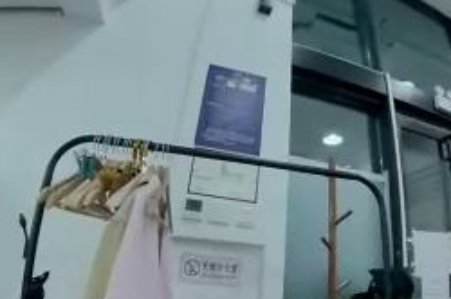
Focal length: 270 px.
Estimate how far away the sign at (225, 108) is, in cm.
127.4
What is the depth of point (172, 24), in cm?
130.5
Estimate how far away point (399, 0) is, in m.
2.936
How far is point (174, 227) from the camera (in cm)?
106.2
